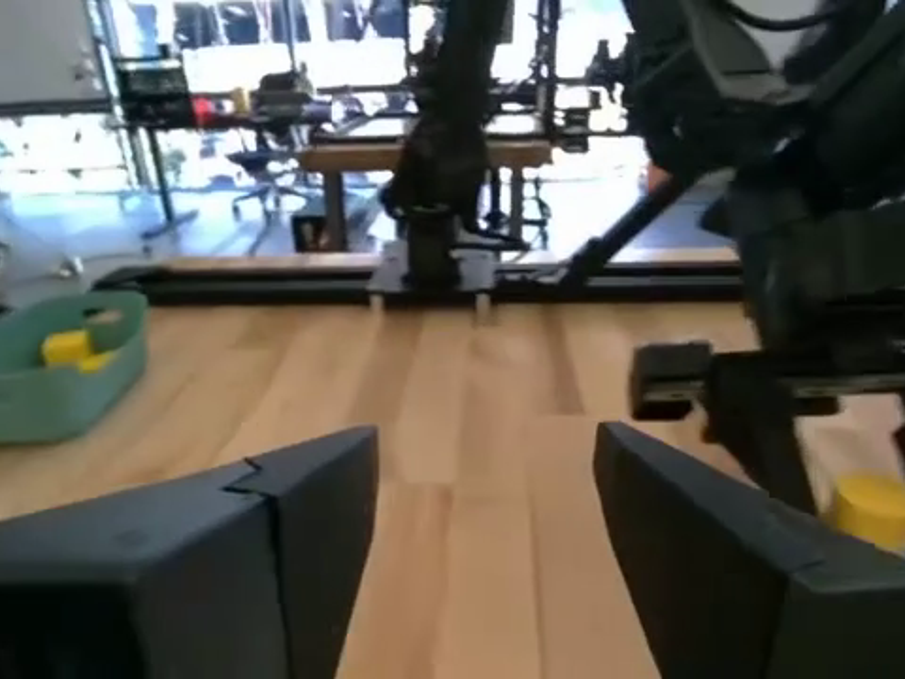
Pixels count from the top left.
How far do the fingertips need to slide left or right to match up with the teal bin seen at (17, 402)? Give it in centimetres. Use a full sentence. The off-center distance of the teal bin seen at (17, 402) from the gripper centerline is 28.4 centimetres to the left.
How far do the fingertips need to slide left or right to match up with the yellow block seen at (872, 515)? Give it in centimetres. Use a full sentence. The off-center distance of the yellow block seen at (872, 515) from the gripper centerline is 16.5 centimetres to the right.
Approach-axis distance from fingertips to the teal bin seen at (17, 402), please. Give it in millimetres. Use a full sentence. Only counting the approach direction, the teal bin seen at (17, 402) is forward of the fingertip plane by 268 millimetres.
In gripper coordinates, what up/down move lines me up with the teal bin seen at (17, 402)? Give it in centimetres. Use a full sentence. The gripper's vertical error to the teal bin seen at (17, 402), expressed in its own frame, is 11.8 centimetres down.
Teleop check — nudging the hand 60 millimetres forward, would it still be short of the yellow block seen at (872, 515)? yes
